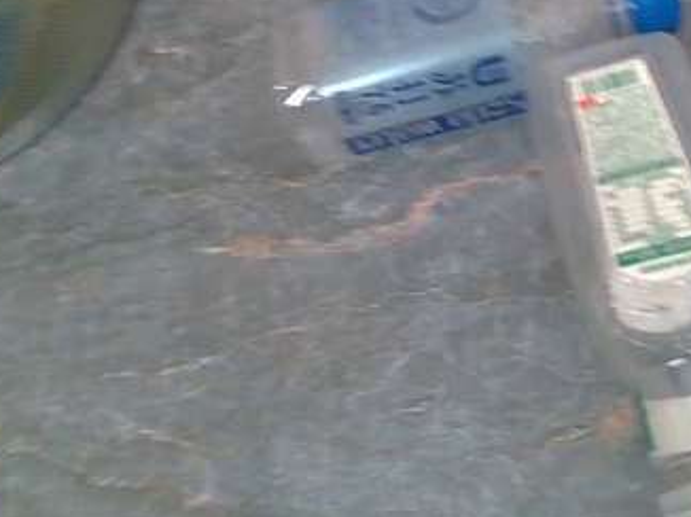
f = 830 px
[request] If you nudge a selection box from the blue-label bottle at column 439, row 60 to the white-cap bottle at column 651, row 221 on this image using arrow keys, do you press left or right?
[reply] right
[request] Viewing this photo the right way up, on which side of the blue-label bottle at column 439, row 60 does the white-cap bottle at column 651, row 221 appear: right or left?
[reply] right
